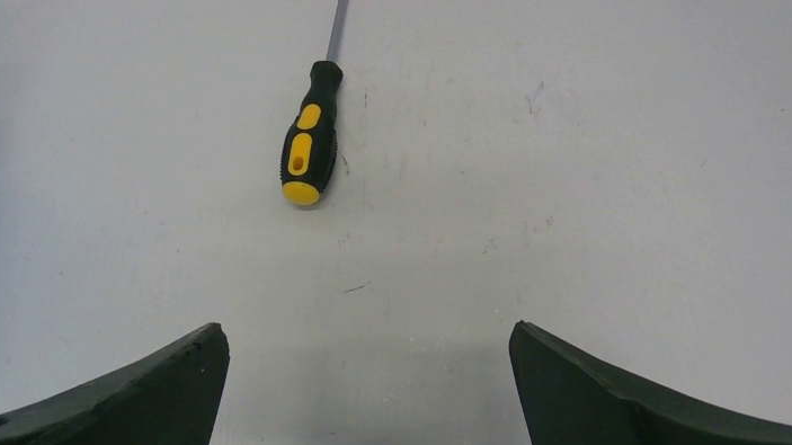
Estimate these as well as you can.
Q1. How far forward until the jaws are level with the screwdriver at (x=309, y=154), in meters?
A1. 0.11

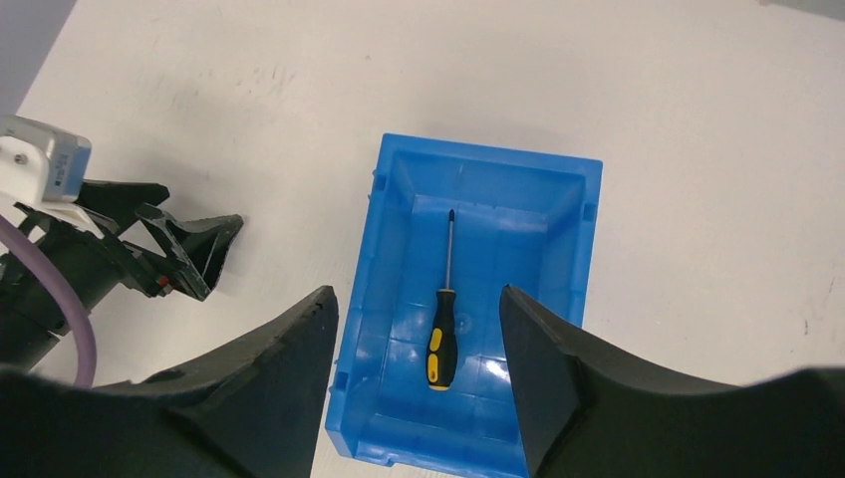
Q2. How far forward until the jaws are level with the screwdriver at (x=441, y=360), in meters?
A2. 0.07

